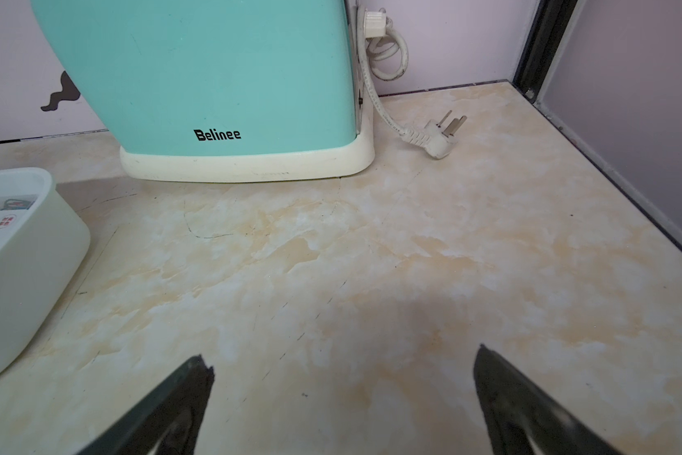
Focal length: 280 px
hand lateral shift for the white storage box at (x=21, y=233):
left: 229 mm
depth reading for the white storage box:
194 mm
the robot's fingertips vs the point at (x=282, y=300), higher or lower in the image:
lower
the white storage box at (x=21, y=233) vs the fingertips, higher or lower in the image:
higher
